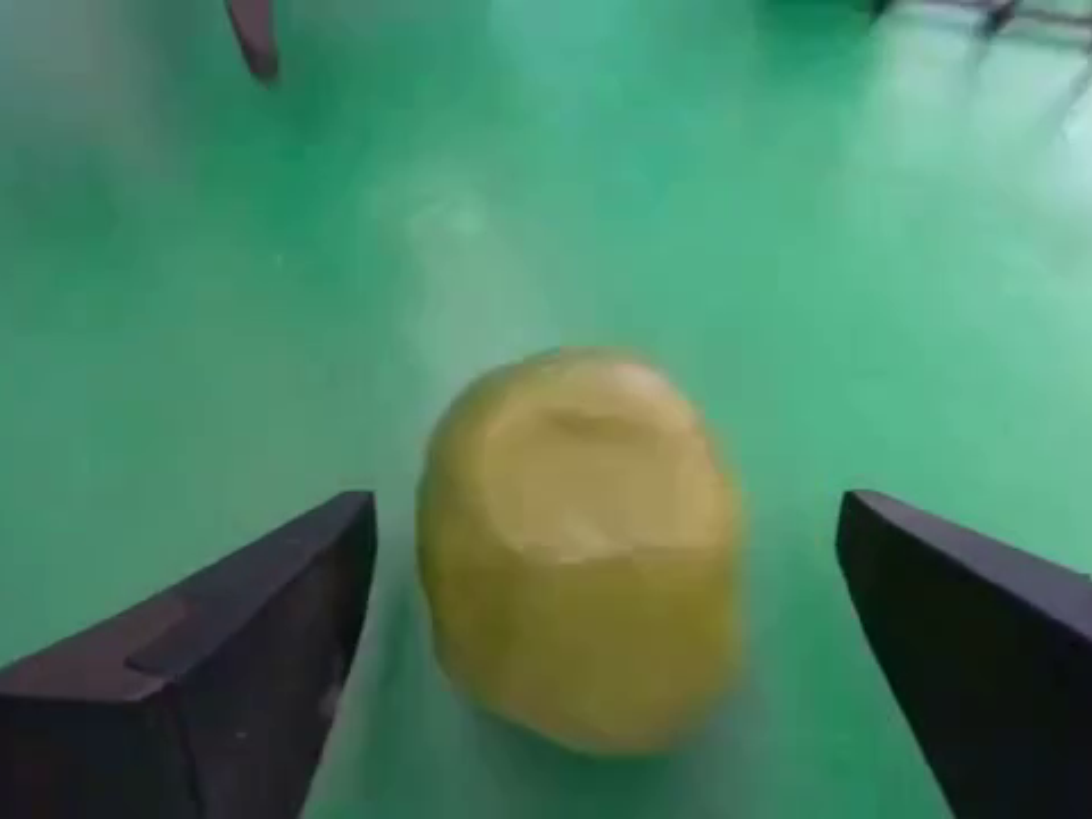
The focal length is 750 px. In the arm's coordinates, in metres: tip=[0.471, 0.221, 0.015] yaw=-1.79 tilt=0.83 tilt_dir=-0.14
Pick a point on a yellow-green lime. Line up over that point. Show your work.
Yellow-green lime: pixel (583, 547)
Going straight down, the gripper lands at: (630, 538)
Error right in the image ≈ -0.005 m
Error up in the image ≈ -0.008 m
Image right, in the arm's axes = (cos(yaw), sin(yaw)) = (cos(-1.79), sin(-1.79)) = (-0.217, -0.976)
Image up, in the arm's axes = (-sin(yaw), cos(yaw)) = (0.976, -0.217)
Move = error right × image right + error up × image up = -0.005 × (-0.217, -0.976) + (-0.008) × (0.976, -0.217) = (-0.007, 0.007) m
Goal = tip + move = (0.471, 0.221) + (-0.007, 0.007) = (0.464, 0.228) m
Distance to move = √((-0.007)² + 0.007²) = 0.010 m
Lined up to begin with (within 0.02 m)? 0.010 < 0.02, so yes
